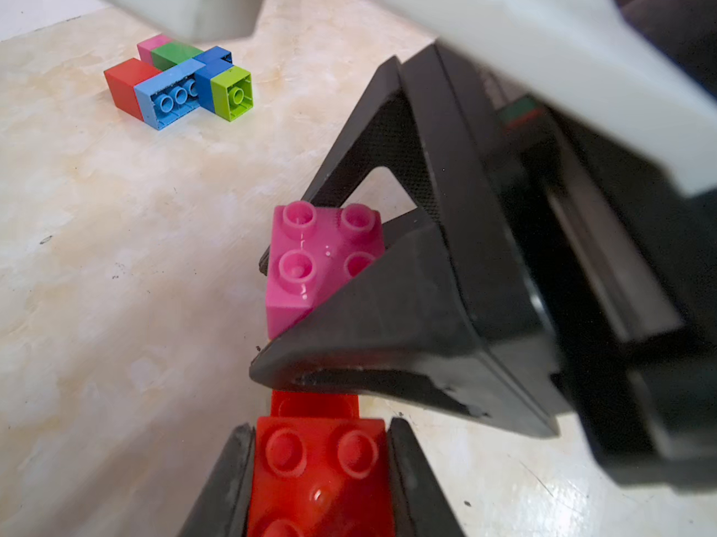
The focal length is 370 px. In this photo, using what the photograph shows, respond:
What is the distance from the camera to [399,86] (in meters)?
0.090

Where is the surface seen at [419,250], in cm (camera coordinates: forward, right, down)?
(6.6, 1.0, -0.3)

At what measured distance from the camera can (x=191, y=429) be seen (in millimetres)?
175

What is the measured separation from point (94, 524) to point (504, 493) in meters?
0.179

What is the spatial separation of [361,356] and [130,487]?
0.149m

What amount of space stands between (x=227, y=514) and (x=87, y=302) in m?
0.195

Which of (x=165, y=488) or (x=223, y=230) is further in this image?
(x=223, y=230)

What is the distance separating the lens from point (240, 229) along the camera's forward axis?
0.248 metres

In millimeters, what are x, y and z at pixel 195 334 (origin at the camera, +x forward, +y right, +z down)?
(201, -92, 34)

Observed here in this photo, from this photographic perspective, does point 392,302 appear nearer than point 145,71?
Yes

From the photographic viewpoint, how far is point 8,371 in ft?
0.564

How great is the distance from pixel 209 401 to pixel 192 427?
1.3cm

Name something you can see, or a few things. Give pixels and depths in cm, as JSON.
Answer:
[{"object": "red brick", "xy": [320, 500], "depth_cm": 7.7}]

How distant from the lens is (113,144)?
0.903 ft

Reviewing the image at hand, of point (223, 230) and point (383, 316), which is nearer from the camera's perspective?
point (383, 316)

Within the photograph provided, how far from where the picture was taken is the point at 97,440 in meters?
0.164

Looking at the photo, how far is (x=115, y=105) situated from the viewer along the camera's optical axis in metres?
0.301

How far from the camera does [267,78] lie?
36.5cm
